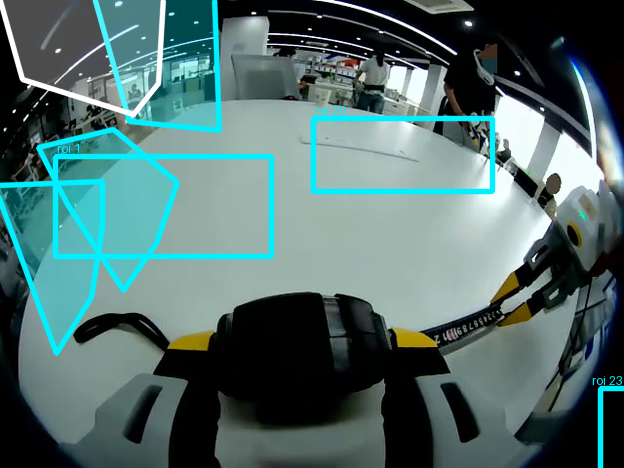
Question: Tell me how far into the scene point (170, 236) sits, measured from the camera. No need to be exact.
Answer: In camera coordinates, point (170, 236) has a depth of 20 cm.

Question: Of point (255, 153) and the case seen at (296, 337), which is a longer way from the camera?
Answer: Depth comparison of point (255, 153) and the case seen at (296, 337): the farther is point (255, 153).

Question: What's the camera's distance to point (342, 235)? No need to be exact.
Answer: Point (342, 235) appears at a camera distance of 23 cm.

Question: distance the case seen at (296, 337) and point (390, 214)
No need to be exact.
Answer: Taking depth into account, the case seen at (296, 337) and point (390, 214) are 25 cm apart.

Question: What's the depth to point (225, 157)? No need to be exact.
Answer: The camera is separated from point (225, 157) by 35 cm.

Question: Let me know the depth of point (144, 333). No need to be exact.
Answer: Point (144, 333) appears at a camera distance of 11 cm.

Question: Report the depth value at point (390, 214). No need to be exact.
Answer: The distance from the camera to point (390, 214) is 28 cm.

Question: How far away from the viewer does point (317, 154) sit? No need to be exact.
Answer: The camera's distance to point (317, 154) comes out to 39 cm.

